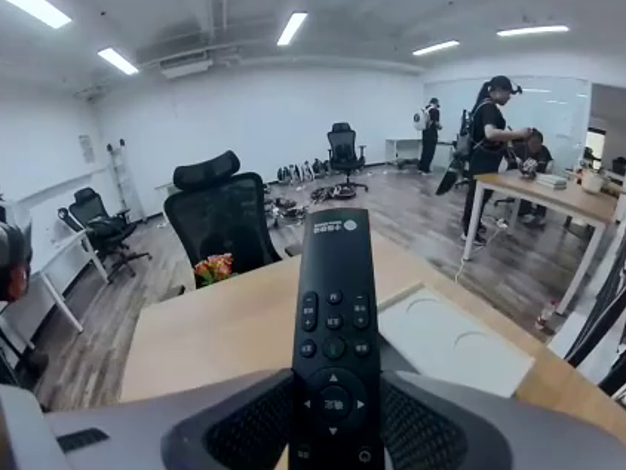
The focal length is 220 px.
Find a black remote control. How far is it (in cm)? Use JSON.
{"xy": [335, 449], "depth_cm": 8.5}
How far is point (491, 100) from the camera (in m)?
1.43
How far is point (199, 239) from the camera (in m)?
1.01
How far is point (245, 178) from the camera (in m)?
1.08
